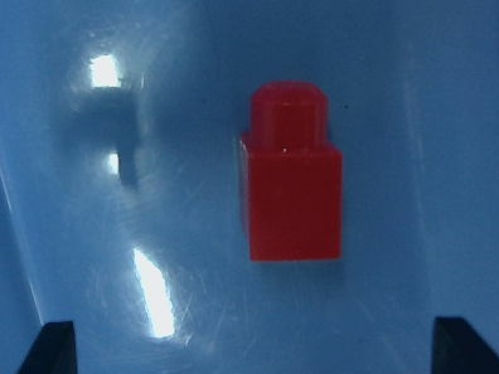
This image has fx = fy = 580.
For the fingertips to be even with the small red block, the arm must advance 37 millimeters.
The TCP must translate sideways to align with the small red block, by 16 millimeters right.
